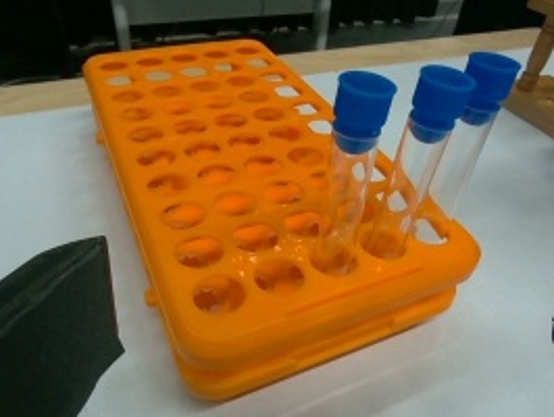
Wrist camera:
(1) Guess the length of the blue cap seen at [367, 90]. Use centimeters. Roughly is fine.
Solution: Approx. 2 cm.
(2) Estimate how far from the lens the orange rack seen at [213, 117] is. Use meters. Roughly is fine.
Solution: Approx. 0.24 m.
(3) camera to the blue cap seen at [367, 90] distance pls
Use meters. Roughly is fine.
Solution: Approx. 0.12 m.
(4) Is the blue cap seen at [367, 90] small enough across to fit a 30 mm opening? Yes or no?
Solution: Yes.
